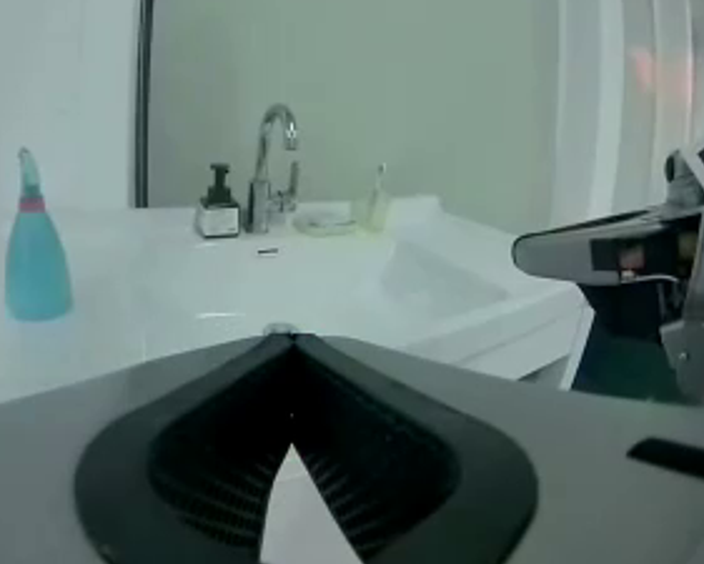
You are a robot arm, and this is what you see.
1. Which of these is closer to the viewer: the point at column 221, row 289 or the point at column 549, row 71?
The nearer one is the point at column 221, row 289.
2. i need the depth for the point at column 477, row 244
(in cm)
The point at column 477, row 244 sits about 82.0 centimeters away.
3. Give me the depth of the point at column 26, row 169. (in cm)
It's roughly 34.8 centimeters from the lens.
4. What's the straight distance from the point at column 306, row 171 over to the point at column 224, row 46 (cm)?
Just about 38.8 centimeters.
5. Give the depth of the point at column 306, row 171 relative to the camera. (in cm)
The camera is 95.5 centimeters from the point at column 306, row 171.
